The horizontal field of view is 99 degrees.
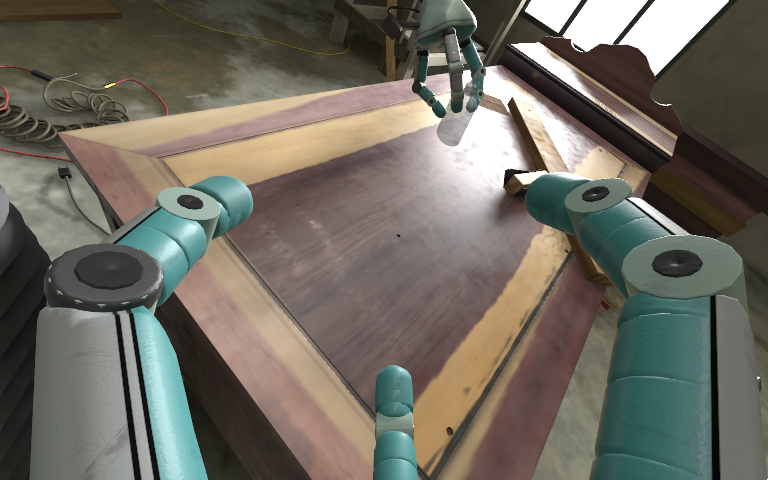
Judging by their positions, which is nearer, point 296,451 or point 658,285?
point 658,285

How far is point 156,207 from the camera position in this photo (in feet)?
0.287

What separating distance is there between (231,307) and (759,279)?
4.084 metres

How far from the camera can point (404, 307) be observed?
402 millimetres

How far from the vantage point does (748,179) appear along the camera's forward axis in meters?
1.777

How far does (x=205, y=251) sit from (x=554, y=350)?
1.541ft

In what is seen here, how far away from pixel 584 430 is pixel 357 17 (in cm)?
270.1

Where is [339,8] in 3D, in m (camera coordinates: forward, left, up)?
(2.384, 0.322, 1.674)

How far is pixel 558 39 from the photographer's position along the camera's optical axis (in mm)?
1341

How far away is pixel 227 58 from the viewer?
1.950m

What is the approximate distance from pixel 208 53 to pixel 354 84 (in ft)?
2.970

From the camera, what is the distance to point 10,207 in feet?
1.109

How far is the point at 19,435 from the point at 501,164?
0.862m

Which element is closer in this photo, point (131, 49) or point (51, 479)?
point (51, 479)

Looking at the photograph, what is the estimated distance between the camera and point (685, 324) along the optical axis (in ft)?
0.177

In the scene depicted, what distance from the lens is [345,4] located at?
233.8 cm

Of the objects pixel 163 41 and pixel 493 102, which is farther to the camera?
pixel 163 41

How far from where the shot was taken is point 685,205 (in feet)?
6.550

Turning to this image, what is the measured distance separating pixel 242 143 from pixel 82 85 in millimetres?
1469

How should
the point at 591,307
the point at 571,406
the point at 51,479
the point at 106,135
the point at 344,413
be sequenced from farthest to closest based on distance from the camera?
the point at 571,406, the point at 591,307, the point at 106,135, the point at 344,413, the point at 51,479

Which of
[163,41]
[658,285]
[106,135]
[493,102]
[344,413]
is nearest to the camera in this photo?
[658,285]

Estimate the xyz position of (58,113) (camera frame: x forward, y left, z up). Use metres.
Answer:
(1.296, 1.280, 0.497)

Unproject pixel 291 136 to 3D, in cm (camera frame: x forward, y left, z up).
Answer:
(52.4, 14.7, 16.5)
